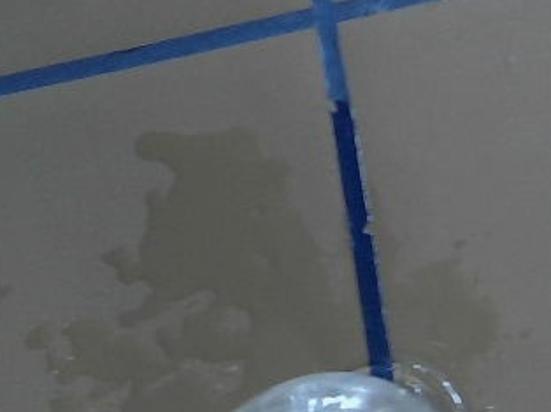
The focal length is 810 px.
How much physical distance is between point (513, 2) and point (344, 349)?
0.571 ft

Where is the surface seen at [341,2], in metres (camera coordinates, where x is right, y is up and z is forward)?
(0.031, 0.095, 0.378)

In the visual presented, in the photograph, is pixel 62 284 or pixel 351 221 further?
pixel 62 284

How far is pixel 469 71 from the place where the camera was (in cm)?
35.9

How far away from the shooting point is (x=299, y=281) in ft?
1.199

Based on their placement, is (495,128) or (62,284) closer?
(495,128)

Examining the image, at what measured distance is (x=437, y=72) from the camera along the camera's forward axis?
14.27 inches

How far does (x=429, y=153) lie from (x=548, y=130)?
54 millimetres

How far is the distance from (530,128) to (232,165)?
0.137m

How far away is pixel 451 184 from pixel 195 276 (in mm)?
124

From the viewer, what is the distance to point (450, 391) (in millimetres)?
343

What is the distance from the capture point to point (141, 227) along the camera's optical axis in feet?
1.268

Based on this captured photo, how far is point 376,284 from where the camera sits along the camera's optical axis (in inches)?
14.04

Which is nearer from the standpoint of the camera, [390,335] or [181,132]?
[390,335]

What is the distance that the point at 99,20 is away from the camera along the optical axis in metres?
0.405

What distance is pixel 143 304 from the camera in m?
0.381

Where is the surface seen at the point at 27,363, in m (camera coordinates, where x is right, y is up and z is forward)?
(-0.114, -0.073, 0.391)

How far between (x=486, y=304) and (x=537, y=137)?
77mm

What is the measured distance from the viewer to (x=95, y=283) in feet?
1.273

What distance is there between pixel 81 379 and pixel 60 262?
5.5 centimetres

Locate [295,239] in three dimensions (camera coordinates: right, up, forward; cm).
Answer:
(0.9, -1.5, 36.8)
